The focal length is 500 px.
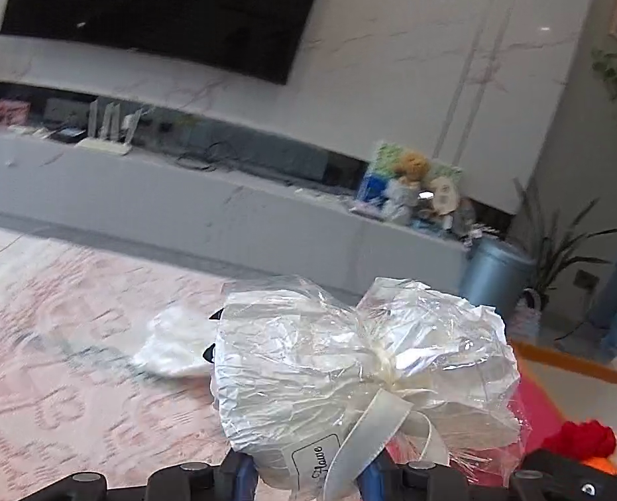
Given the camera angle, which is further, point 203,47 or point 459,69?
point 459,69

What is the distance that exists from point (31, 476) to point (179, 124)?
5.773ft

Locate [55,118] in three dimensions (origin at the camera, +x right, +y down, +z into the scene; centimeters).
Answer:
(-100.8, -56.6, 177.2)

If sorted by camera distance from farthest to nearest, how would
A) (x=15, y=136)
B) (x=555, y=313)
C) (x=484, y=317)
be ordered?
(x=555, y=313) → (x=15, y=136) → (x=484, y=317)

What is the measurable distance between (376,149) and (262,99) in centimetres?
49.4

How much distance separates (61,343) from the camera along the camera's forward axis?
0.408 meters

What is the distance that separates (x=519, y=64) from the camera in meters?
1.906

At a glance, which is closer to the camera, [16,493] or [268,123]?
[16,493]

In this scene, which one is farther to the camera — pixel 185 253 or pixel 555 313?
pixel 555 313

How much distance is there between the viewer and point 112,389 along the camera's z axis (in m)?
0.375

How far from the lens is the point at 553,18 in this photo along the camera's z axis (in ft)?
6.040

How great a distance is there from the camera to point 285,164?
1973 millimetres

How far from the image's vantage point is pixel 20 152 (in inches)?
61.60

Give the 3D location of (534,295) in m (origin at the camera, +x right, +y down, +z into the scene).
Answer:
(0.946, 0.163, 1.924)

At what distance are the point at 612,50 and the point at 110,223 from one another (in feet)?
7.682

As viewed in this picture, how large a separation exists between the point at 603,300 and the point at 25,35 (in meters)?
2.992

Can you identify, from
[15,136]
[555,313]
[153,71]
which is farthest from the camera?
[555,313]

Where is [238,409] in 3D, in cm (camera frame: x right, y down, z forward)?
(-1.9, 4.2, 12.7)

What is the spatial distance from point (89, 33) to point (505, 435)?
75.74 inches

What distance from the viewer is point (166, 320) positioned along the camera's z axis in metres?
0.459

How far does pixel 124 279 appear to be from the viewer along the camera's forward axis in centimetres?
56.3

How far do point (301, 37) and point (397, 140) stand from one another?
576 mm

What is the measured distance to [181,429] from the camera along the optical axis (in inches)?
14.11
